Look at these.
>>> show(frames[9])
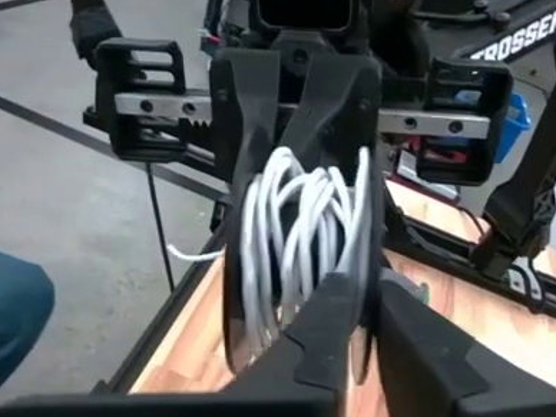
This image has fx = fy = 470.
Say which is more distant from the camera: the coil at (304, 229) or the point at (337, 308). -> My answer is the coil at (304, 229).
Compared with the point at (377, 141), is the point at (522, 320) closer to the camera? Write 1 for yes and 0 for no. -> 0
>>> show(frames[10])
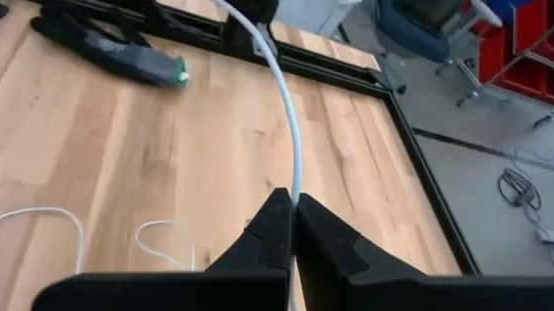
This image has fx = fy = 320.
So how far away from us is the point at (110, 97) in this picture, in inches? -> The depth is 16.8 in.
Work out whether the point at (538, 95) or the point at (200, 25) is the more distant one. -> The more distant is the point at (538, 95).
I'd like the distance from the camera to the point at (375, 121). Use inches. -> The point at (375, 121) sits about 26.7 in away.
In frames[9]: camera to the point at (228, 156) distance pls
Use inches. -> 8.1 in, roughly.
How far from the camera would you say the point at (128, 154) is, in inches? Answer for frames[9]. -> I'd say 9.5 in.
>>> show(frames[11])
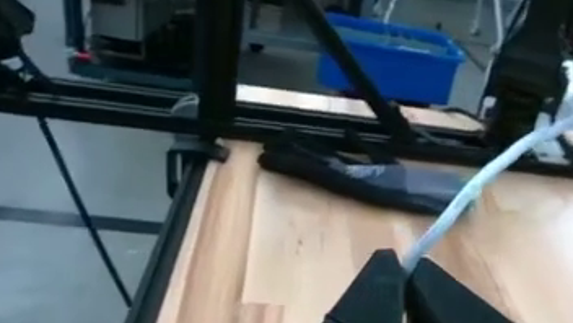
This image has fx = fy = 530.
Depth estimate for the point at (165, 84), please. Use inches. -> About 98.1 in from the camera.
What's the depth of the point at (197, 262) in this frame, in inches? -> It's 16.5 in away.
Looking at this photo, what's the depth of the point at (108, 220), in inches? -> Depth: 68.4 in.
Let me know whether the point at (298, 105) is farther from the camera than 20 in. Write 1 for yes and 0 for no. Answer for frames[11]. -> 1
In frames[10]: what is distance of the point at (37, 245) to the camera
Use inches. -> It's 11.6 in away.
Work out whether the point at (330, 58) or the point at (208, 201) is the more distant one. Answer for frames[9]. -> That would be the point at (208, 201).
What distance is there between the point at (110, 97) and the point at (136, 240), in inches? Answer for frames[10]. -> It's about 8.2 in.
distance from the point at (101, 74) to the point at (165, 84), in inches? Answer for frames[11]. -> Close to 10.8 in.
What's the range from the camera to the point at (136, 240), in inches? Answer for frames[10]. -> I'd estimate 13.3 in.
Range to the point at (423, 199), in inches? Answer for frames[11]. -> About 20.1 in.
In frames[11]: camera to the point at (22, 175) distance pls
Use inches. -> Close to 75.5 in.
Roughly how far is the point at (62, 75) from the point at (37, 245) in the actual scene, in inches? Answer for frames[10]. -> I'd say 9.2 in.
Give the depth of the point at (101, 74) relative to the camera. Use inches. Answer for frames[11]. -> Somewhere near 97.8 in.
